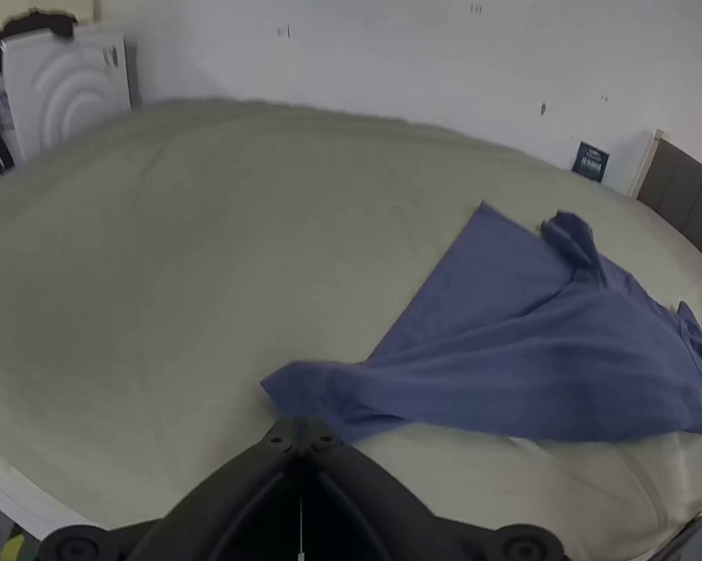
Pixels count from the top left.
Input: the camera and the point at <156, 141> less than 0.2 m apart?
1. Yes 2. No
Output: 2
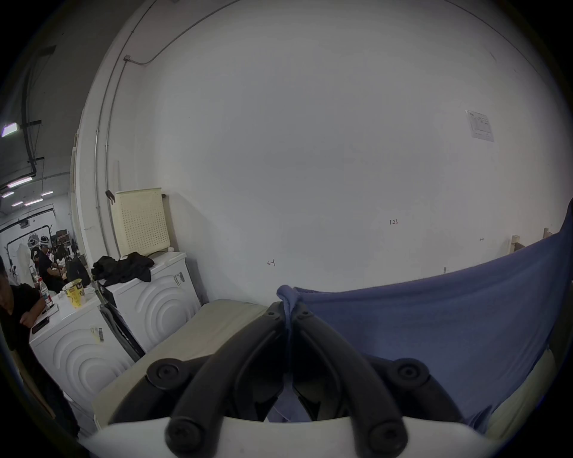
Input: the camera and the point at <331, 256> less than 2 m apart?
1. No 2. Yes
Output: 2
